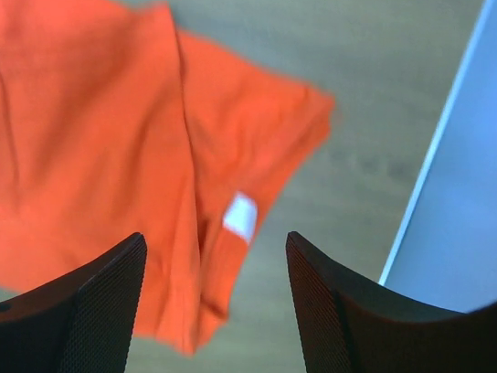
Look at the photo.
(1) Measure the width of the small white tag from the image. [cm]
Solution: Looks like 2.3 centimetres.
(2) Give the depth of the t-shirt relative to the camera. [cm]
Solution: Approximately 24.8 centimetres.
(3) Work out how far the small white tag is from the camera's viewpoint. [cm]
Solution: Roughly 27.3 centimetres from the viewpoint.
